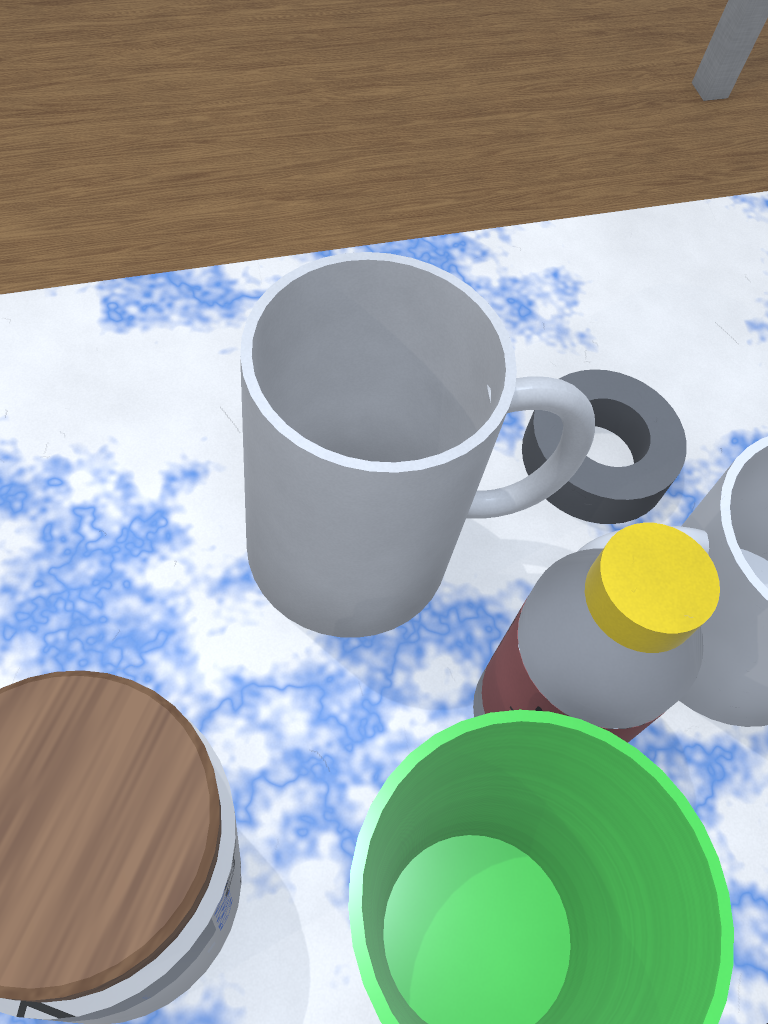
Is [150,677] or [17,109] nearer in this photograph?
[150,677]

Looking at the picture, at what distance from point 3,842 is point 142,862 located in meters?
0.03

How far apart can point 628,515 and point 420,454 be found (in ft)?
0.28

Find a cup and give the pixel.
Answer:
(538, 883)

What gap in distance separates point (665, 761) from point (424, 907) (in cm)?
9.8

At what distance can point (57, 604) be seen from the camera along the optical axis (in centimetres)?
32.4

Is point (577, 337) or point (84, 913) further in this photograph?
point (577, 337)

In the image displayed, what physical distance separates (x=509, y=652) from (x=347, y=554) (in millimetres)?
55

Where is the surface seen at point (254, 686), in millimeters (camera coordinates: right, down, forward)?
(-44, 59, 318)

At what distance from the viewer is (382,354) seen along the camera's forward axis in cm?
30.6

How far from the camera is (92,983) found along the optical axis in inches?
7.28

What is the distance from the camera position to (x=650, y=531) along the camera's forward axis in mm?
236

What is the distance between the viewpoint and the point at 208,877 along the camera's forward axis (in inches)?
7.93

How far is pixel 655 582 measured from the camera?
0.750 feet

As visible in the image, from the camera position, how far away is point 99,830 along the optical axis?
0.649 feet

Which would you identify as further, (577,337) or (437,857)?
(577,337)

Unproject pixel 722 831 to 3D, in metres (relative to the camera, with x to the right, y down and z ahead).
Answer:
(0.112, 0.106, 0.311)

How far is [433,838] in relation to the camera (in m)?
0.29
